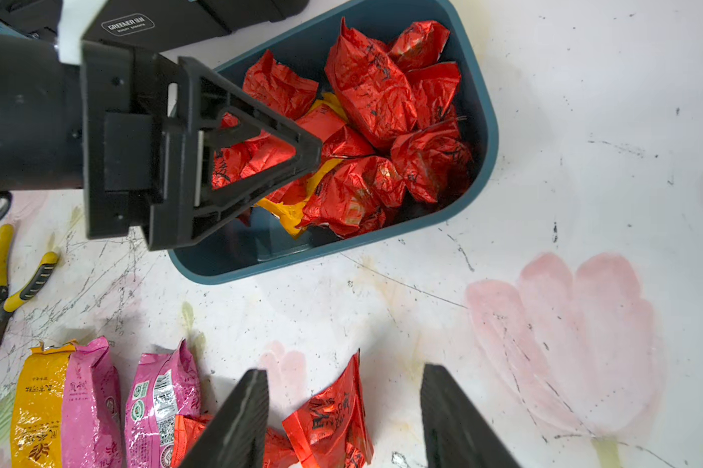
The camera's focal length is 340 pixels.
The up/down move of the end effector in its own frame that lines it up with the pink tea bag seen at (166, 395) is 0.170m down.
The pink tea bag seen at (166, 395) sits 0.248m from the gripper's fingertips.
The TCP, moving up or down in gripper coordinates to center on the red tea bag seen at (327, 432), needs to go 0.149m down.
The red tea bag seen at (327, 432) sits 0.167m from the gripper's fingertips.
